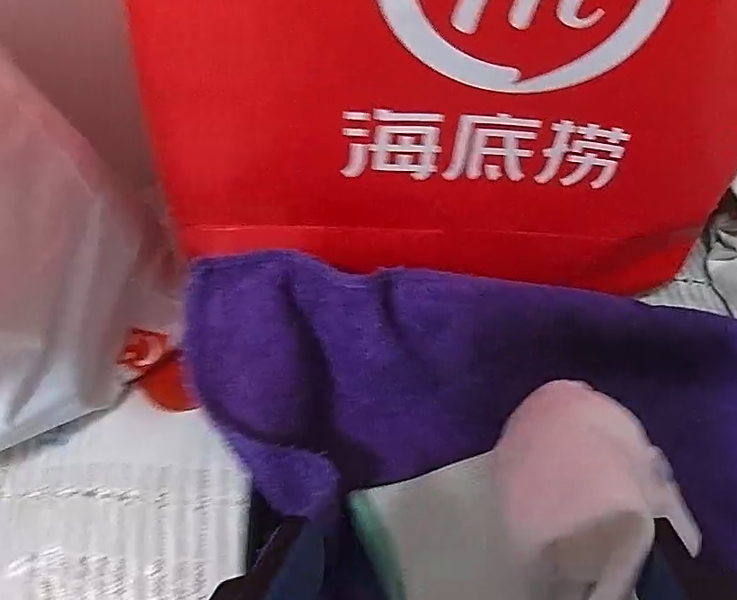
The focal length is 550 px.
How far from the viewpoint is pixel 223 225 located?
0.20 meters

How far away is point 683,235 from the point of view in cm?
21.4

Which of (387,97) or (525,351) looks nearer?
(387,97)

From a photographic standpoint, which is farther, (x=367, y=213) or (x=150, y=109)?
(x=367, y=213)

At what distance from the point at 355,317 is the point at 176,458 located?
88 mm

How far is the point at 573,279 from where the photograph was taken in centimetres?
22.6

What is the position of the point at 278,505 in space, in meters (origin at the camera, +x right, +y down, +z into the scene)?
(-0.028, 0.060, 0.155)

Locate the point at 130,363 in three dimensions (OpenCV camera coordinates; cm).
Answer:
(-10.0, 2.3, 21.5)

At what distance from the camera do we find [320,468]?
0.16 metres

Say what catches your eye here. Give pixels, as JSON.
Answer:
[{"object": "purple towel", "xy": [527, 380]}, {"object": "white glove", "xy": [576, 524]}]

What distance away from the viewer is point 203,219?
19.8 cm

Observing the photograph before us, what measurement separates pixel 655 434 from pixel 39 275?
24.6cm

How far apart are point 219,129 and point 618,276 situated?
175mm

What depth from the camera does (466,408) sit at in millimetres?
204

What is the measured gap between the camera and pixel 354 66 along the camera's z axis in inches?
6.04

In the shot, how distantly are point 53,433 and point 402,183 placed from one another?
171 mm

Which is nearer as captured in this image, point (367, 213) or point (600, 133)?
point (600, 133)

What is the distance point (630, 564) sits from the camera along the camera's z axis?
0.313ft
